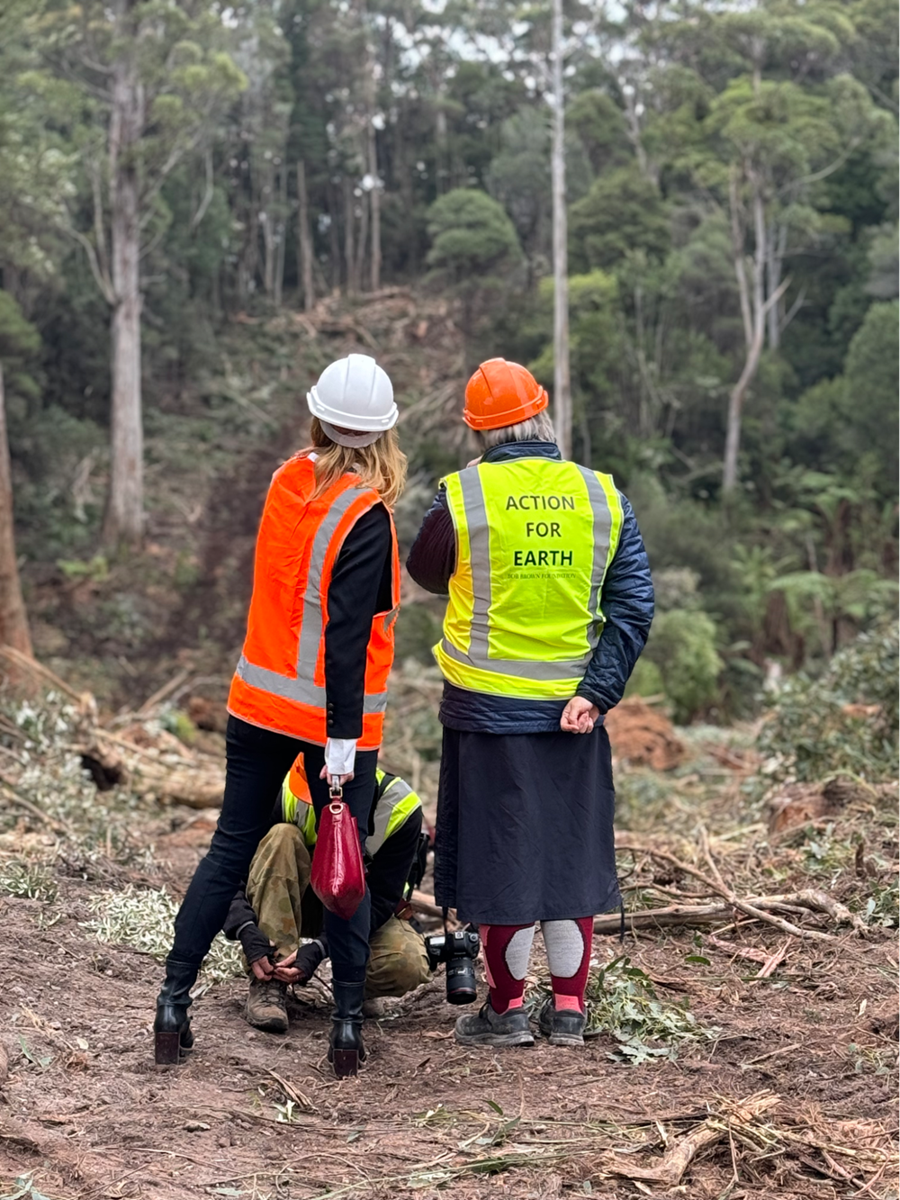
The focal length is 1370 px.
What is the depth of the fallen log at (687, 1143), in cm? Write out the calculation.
Edge pixels: (603, 1173), (779, 1100)
Actual size ≈ 42.2 cm
Size in the image = √((779 - 603)² + (1173 - 1100)²) = 191 px
Distance = focal length · actual size / size in the image = 1370 · 42.2 / 191 = 302.7 cm
